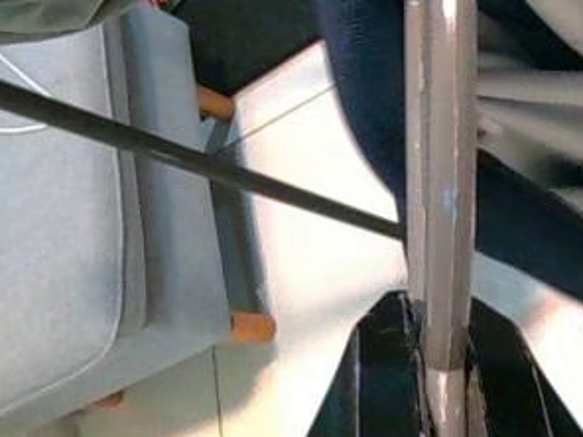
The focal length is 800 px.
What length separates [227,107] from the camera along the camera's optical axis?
1274mm

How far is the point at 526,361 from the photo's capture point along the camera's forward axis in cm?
8.1

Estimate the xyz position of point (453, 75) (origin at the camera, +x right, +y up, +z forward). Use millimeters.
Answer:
(15, 13, 72)

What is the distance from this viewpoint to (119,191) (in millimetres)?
854

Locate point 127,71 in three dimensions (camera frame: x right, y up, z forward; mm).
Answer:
(-187, 168, 928)

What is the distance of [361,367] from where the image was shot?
0.082 metres

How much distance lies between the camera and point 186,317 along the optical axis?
878mm

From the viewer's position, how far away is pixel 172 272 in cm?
87.2

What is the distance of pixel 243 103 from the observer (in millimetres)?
1288

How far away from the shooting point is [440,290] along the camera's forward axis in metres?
0.081

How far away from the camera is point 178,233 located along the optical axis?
90.2 cm
